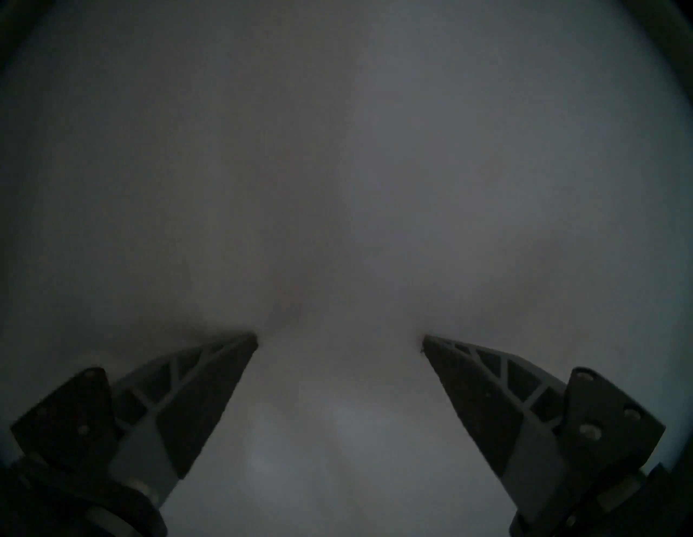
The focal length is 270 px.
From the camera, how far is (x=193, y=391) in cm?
7.1

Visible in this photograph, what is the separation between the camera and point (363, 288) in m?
0.12

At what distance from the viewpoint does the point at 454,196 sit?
109mm

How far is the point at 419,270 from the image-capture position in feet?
0.38

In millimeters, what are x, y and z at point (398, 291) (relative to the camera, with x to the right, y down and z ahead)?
(25, 12, 117)

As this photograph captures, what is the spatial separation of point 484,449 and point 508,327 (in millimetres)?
75

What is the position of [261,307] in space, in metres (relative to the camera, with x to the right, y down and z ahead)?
(-0.036, 0.019, 0.114)

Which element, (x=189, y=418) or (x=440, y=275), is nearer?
(x=189, y=418)

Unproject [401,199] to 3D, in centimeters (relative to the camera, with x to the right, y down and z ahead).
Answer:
(2.4, -2.7, 10.8)

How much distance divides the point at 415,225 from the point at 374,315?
44mm

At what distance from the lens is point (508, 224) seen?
0.11m

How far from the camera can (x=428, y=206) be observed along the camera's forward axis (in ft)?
0.36

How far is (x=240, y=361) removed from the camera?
100 millimetres

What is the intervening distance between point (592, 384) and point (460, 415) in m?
0.04

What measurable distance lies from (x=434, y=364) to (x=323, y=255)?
0.06 metres

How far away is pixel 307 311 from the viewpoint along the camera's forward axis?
11.6 cm

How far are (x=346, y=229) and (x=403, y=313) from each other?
0.154 ft

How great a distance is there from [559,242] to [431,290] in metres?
0.07

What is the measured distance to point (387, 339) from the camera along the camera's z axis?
0.12 meters

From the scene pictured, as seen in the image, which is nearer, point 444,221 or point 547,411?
point 547,411

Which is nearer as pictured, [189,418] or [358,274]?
[189,418]
